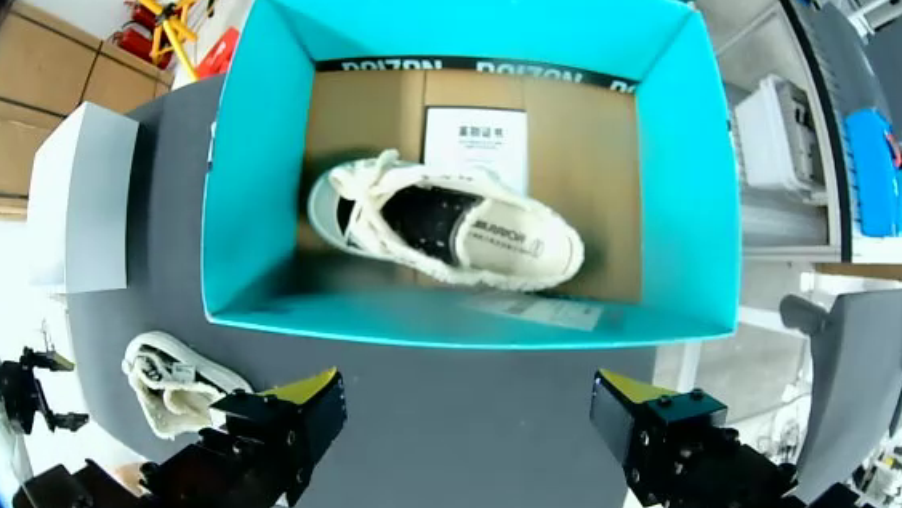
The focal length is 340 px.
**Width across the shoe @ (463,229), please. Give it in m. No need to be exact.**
0.08m

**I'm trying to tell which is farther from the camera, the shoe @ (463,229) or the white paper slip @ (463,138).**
the white paper slip

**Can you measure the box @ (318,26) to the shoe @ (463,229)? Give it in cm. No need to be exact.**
25cm

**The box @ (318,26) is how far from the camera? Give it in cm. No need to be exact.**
25cm

